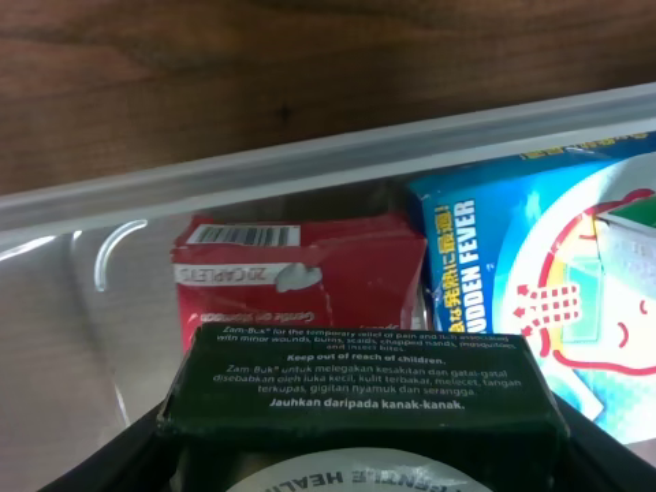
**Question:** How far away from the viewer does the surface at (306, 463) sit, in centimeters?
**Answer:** 6.3 centimeters

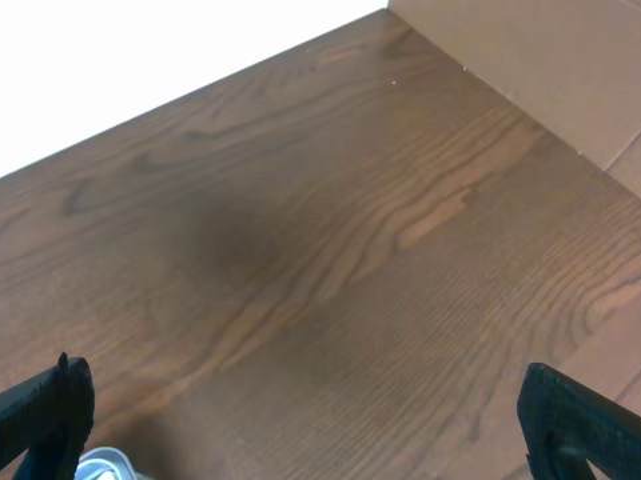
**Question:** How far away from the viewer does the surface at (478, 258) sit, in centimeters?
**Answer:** 47.8 centimeters

